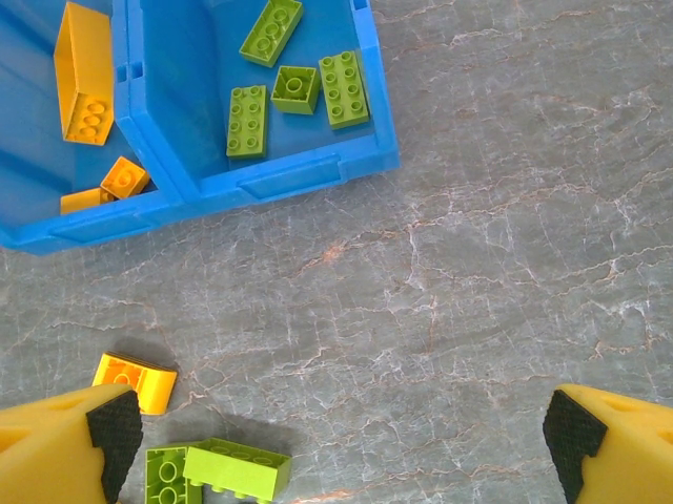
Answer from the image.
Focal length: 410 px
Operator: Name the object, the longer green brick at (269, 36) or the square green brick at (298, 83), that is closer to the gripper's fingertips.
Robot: square green brick
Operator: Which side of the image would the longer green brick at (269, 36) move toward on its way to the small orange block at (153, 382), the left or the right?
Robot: left
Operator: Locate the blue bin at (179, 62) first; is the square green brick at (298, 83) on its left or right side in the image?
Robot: right
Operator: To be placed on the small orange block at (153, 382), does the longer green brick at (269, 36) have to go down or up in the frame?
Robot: down
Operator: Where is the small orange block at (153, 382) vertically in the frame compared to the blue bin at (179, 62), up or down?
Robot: down
